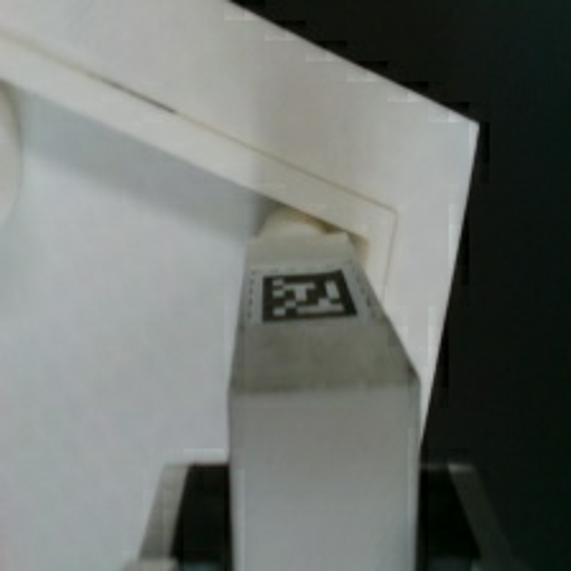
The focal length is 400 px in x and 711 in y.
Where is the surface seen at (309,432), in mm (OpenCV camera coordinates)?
(3, 13, 63)

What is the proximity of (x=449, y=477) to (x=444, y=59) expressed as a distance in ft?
0.322

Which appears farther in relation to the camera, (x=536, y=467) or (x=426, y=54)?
(x=536, y=467)

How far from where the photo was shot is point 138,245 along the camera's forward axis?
0.480 feet

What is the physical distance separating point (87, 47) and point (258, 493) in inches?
3.57

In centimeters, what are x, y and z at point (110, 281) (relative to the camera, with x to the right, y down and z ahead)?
(-6.5, 0.0, 14.7)

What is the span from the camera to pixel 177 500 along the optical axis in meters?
0.076

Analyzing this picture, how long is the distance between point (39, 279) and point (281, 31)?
0.101 metres

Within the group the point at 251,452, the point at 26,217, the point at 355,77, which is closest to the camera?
the point at 251,452

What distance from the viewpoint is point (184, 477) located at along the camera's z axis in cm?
7.9

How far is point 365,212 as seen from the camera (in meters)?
0.125

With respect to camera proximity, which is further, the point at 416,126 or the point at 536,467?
the point at 536,467

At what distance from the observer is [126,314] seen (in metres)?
0.149

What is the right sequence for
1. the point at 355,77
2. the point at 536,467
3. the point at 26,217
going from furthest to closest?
the point at 536,467 > the point at 26,217 > the point at 355,77

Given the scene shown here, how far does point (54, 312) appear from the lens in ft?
0.484

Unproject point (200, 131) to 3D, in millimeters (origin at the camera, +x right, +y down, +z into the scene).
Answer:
(-26, -25, 118)

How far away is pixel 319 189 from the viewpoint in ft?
0.404

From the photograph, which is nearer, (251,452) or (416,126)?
(251,452)

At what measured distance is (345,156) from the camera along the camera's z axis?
122 millimetres

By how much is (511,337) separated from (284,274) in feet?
0.377

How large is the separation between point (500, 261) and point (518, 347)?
0.075ft

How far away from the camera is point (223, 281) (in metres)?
0.150
